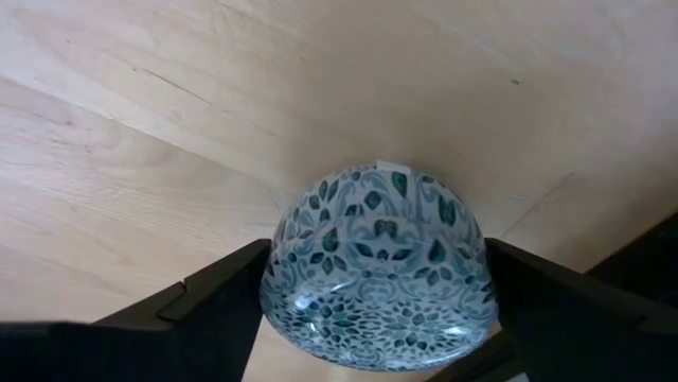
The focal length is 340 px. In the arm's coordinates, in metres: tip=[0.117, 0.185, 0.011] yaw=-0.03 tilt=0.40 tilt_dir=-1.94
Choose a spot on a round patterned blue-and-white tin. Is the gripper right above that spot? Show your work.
Round patterned blue-and-white tin: at (377, 293)
Where the gripper would land: (374, 250)
Error right in the picture ≈ 0.003 m
Error up in the picture ≈ 0.014 m (measured parallel to the ground, though from here the point appears below the landing spot)
Picture right, in the arm's axes = (cos(yaw), sin(yaw)) = (cos(-0.03), sin(-0.03)) = (1.000, -0.030)
Picture up, in the arm's axes = (-sin(yaw), cos(yaw)) = (0.030, 1.000)
Move = error right * picture right + error up * picture up = 0.003 * (1.000, -0.030) + 0.014 * (0.030, 1.000) = (0.003, 0.014) m
New position = tip + move = (0.117, 0.185) + (0.003, 0.014) = (0.120, 0.199) m
Distance to move = sqrt(0.003^2 + 0.014^2) = 0.014 m
Lined up (within 0.02 m)? 0.014 < 0.02, so yes
